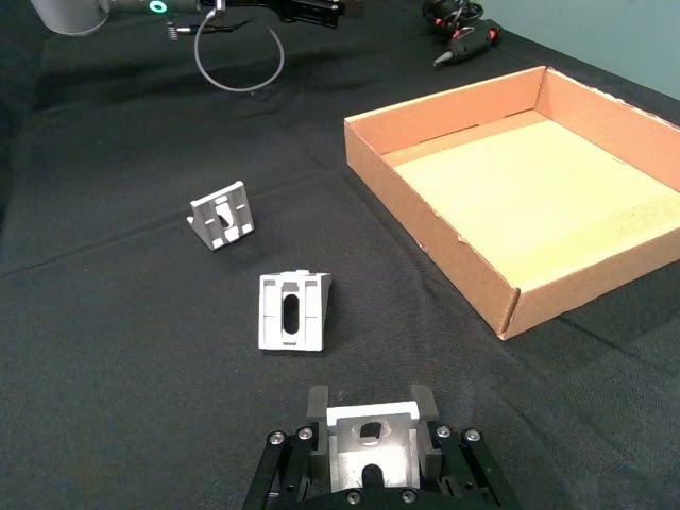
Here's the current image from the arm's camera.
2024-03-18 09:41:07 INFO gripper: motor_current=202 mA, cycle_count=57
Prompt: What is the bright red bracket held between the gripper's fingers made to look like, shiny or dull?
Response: It's silvery, not red, and looks shiny

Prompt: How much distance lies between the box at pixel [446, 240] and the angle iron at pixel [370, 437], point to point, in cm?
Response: 12.6

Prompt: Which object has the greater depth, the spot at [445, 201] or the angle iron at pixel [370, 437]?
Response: spot at [445, 201]

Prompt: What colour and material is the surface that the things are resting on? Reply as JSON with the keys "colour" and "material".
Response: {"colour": "black", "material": "cloth"}

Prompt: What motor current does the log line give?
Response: 202 mA

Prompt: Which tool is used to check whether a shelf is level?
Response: A spirit level

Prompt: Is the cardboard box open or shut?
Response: Open at the top

